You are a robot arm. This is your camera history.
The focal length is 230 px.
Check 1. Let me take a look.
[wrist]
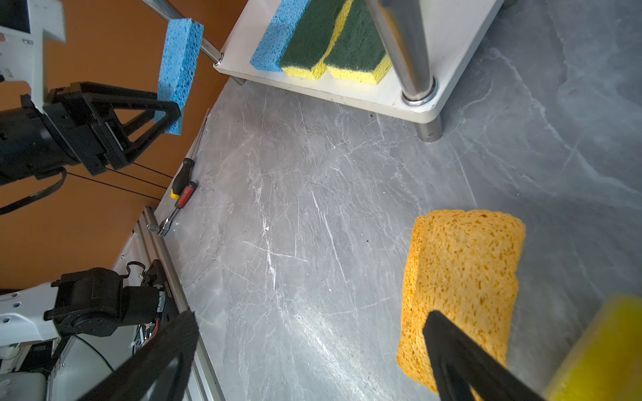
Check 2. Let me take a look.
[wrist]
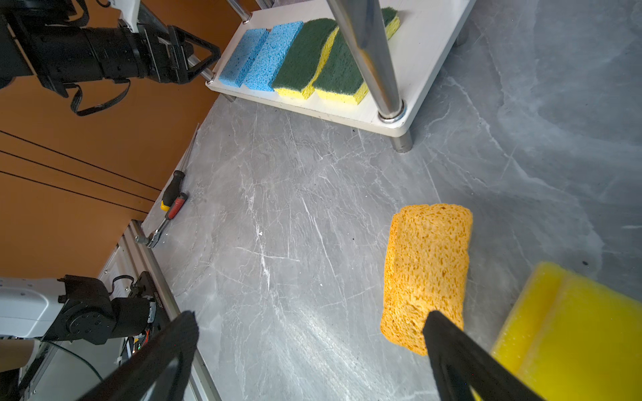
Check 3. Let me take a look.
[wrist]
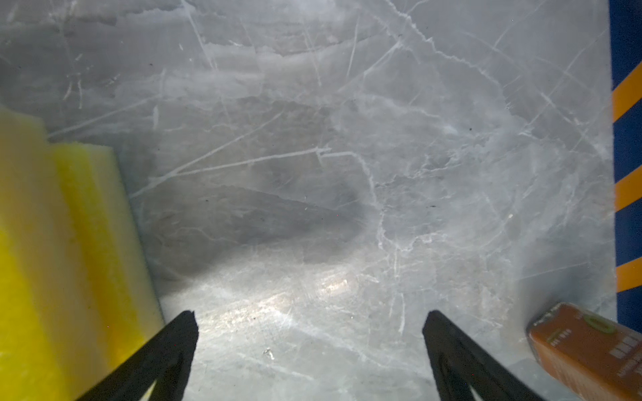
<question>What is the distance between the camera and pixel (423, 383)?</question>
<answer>16.2 cm</answer>
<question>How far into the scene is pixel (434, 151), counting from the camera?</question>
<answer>14.4 cm</answer>
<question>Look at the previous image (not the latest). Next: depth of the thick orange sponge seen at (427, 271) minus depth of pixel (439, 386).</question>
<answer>9.2 cm</answer>
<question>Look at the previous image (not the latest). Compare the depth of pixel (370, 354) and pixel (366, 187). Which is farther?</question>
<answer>pixel (366, 187)</answer>
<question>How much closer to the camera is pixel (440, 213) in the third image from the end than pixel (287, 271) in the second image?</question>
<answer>15.9 cm</answer>
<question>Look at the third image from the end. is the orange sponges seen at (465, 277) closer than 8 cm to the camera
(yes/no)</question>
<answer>no</answer>
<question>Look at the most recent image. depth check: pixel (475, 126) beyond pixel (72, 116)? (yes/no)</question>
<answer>yes</answer>
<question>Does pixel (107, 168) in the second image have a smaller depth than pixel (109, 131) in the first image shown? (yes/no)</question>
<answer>no</answer>
